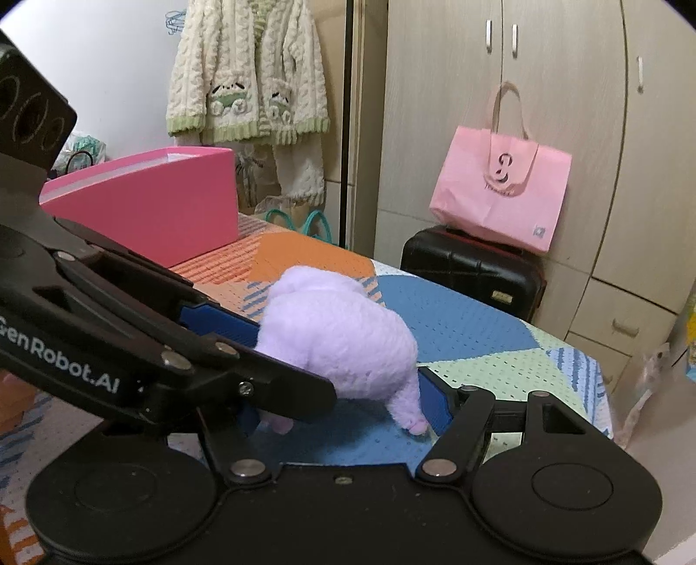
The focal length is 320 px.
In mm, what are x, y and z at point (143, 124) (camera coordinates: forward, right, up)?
(1130, -918, 824)

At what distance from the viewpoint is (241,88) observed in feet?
2.644

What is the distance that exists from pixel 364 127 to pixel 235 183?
916mm

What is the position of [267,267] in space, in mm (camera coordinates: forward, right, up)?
(317, -74, 35)

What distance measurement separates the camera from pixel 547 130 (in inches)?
24.29

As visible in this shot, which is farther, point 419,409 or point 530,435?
point 419,409

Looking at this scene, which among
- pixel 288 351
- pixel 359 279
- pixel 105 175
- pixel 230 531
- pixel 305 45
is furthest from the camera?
pixel 305 45

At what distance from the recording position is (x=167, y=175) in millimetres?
265

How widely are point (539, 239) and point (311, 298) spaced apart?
2.231 ft

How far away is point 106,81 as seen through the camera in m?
0.881

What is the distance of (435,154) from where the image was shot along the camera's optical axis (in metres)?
0.834

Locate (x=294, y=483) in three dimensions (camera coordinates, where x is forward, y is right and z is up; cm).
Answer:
(5.3, -0.9, -3.4)

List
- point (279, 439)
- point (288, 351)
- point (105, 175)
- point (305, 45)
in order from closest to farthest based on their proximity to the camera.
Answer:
point (288, 351) < point (279, 439) < point (105, 175) < point (305, 45)

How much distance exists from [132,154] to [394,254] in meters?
1.262

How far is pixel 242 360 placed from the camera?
0.309 ft

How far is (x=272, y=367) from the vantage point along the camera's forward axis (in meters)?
0.100

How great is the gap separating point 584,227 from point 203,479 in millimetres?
932

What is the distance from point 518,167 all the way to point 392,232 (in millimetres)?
477

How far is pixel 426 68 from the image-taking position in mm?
722

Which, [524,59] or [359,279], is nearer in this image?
[359,279]

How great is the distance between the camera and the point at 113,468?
0.152 ft

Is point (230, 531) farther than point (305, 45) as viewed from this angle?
No

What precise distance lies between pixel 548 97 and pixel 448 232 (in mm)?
472
